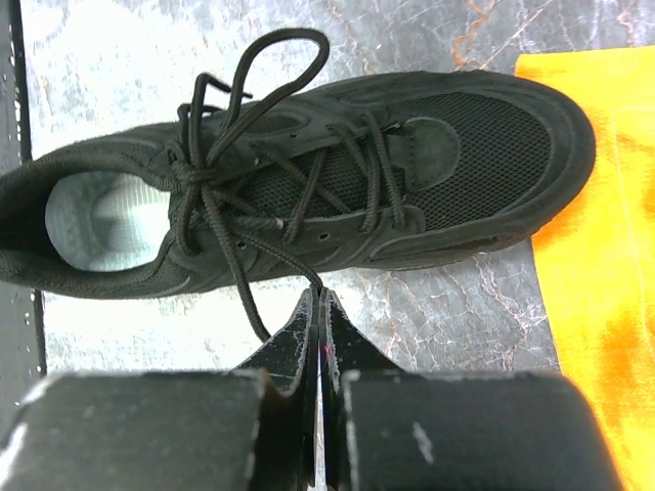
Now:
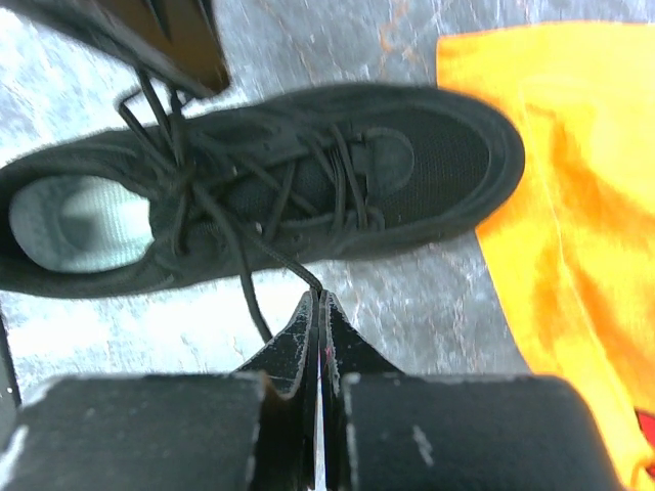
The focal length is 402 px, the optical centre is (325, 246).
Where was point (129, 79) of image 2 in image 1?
[188, 73]
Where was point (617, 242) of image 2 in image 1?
out of view
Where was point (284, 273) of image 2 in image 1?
hidden
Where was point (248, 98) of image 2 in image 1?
hidden
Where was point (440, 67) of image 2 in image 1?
hidden
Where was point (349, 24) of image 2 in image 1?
[421, 33]
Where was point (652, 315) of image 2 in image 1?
out of view
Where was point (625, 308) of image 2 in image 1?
out of view
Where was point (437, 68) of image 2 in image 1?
hidden
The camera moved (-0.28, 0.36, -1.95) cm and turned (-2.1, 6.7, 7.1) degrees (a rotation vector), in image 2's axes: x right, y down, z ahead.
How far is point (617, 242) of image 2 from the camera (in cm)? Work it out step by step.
In image 1: out of view, so can't triangulate
Estimated depth: about 20.9 cm
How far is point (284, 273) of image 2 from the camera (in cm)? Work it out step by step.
In image 1: hidden, so can't triangulate
Estimated depth: about 26.3 cm
